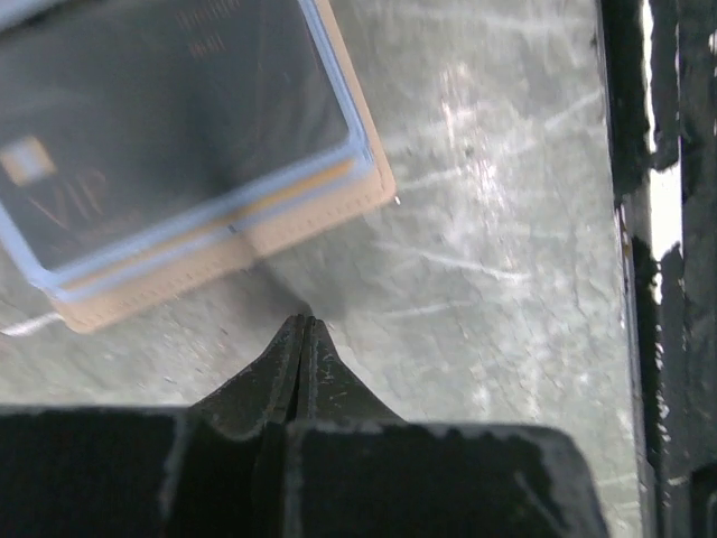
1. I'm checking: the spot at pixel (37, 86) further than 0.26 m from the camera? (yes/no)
No
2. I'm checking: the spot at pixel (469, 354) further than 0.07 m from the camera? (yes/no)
Yes
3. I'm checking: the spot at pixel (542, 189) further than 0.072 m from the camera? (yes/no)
Yes
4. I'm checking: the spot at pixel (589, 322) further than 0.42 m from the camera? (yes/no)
No
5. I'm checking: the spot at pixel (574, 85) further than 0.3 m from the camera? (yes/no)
No
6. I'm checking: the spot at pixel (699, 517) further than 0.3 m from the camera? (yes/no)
No
